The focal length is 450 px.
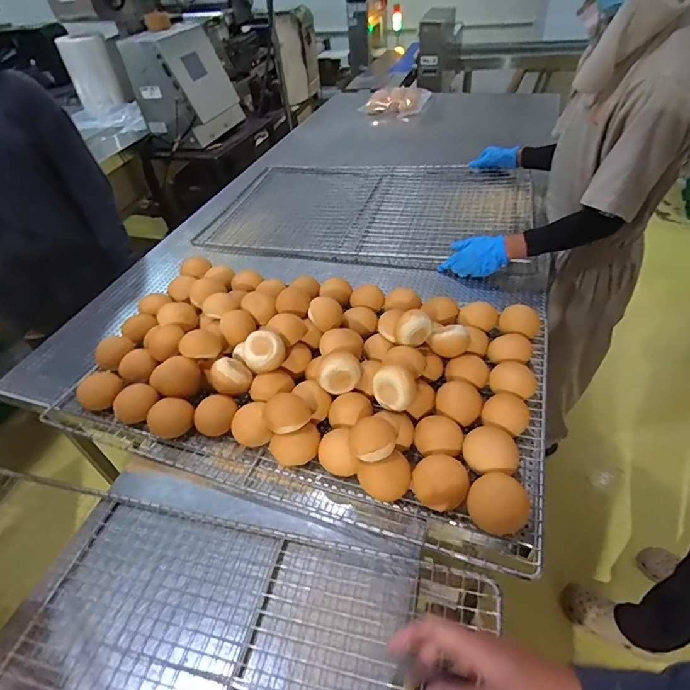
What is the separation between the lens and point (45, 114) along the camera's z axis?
1087 mm

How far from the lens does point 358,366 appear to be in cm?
76.6

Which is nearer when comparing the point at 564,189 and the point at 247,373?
the point at 247,373

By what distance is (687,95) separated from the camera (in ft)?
2.45

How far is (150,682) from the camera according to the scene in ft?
1.75

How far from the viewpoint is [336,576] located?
23.51 inches

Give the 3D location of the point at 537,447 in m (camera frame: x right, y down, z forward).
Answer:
(0.304, 0.162, 0.705)

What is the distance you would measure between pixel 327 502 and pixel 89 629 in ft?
1.14

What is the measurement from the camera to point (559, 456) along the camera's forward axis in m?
1.58

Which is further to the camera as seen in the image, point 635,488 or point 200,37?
point 200,37

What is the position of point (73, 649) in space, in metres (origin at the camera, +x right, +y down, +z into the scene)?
(-0.344, 0.385, 0.564)

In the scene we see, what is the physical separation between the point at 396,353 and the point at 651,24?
0.74 meters

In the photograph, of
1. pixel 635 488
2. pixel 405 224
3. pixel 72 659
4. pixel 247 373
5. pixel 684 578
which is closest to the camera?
pixel 72 659

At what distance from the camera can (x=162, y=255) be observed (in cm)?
124.7

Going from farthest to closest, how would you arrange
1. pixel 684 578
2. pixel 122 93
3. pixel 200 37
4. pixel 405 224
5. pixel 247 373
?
pixel 122 93, pixel 200 37, pixel 405 224, pixel 684 578, pixel 247 373

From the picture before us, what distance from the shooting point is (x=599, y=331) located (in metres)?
1.22

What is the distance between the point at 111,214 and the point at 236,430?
88.4cm

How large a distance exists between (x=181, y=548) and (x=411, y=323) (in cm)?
49.3

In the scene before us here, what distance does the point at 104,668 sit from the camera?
0.55 metres

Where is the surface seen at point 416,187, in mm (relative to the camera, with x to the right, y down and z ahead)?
(225, -497, 1404)

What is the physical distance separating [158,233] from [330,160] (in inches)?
50.01

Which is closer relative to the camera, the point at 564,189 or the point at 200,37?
the point at 564,189

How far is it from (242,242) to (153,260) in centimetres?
24.9
